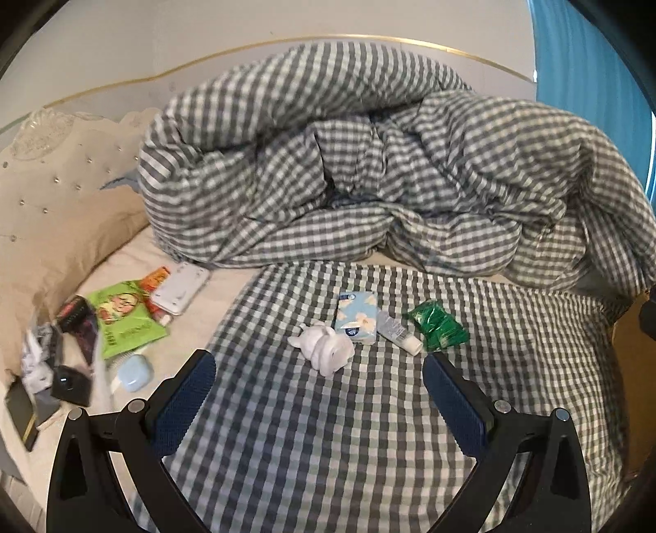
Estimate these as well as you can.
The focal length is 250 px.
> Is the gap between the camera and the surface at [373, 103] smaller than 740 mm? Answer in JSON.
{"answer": true}
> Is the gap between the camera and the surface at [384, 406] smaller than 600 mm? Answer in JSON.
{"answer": true}
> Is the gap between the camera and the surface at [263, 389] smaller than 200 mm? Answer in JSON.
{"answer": false}
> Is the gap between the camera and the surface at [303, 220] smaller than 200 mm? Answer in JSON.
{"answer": false}
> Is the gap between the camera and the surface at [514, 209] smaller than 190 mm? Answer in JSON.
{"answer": false}
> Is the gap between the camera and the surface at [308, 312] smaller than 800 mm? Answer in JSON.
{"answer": true}
